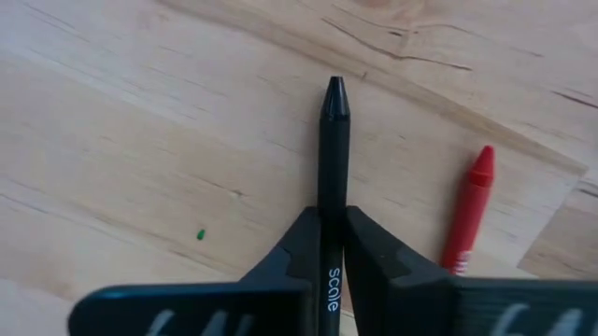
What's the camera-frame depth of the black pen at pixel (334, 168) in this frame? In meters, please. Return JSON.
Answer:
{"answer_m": 0.093}
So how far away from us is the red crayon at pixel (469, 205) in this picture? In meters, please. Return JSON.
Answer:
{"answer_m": 0.101}
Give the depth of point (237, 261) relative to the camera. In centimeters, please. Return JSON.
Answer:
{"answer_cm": 11.2}
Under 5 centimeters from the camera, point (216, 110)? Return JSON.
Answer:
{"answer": false}
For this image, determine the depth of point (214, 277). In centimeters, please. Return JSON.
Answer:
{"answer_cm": 11.4}
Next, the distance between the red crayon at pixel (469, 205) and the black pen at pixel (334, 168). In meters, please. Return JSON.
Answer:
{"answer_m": 0.049}
